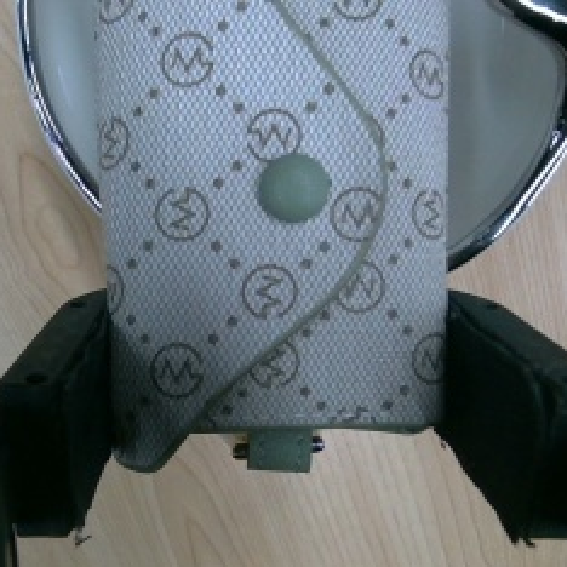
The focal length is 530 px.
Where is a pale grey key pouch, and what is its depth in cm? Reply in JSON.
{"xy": [277, 207], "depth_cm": 7.8}
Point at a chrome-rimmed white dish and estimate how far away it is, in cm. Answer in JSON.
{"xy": [56, 146], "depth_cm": 12.4}
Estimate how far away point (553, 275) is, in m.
0.240
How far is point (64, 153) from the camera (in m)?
0.124
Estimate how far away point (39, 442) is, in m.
0.067
